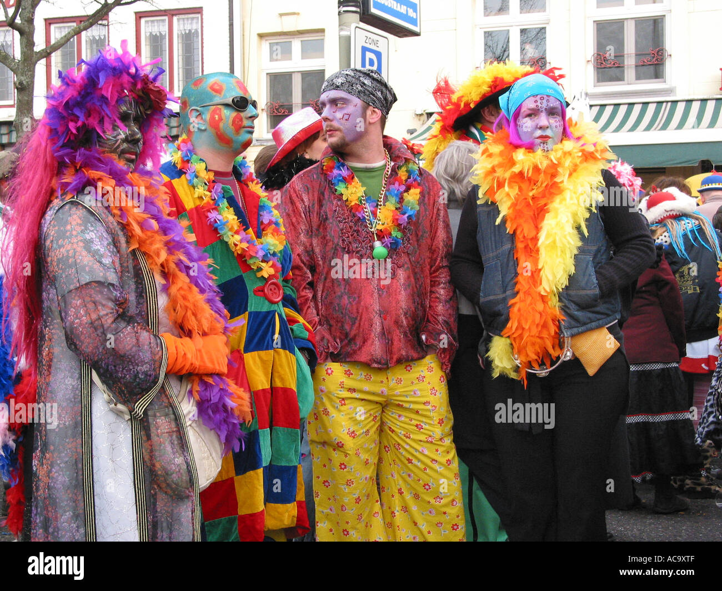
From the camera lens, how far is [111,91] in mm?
2318

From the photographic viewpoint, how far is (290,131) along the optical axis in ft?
14.1

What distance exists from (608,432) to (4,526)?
332 cm

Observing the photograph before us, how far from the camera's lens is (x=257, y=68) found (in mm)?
13891

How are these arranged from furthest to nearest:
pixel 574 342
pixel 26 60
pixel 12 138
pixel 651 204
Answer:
pixel 12 138
pixel 26 60
pixel 651 204
pixel 574 342

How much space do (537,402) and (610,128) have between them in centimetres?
897

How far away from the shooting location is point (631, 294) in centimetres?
344

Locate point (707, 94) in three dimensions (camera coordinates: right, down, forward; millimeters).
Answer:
(5074, -2945, 11914)

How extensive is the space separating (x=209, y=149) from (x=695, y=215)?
377 cm

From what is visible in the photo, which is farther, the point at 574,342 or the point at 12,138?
the point at 12,138

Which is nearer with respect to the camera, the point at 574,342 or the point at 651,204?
the point at 574,342

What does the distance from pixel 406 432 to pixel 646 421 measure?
7.39ft

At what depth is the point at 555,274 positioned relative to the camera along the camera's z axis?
3.13 metres

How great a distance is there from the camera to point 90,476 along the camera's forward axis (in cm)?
219

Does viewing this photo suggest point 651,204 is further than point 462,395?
Yes

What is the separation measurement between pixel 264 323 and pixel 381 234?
770 millimetres

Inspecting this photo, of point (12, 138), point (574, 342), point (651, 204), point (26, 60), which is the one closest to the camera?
point (574, 342)

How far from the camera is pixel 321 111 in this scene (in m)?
3.65

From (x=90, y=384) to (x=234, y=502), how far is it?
79cm

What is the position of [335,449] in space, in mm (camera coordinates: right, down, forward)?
(-105, 627, 3326)

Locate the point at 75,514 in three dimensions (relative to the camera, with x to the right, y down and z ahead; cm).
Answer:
(-77, 59, 218)

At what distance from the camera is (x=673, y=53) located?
39.9 feet

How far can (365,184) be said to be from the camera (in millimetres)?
3547
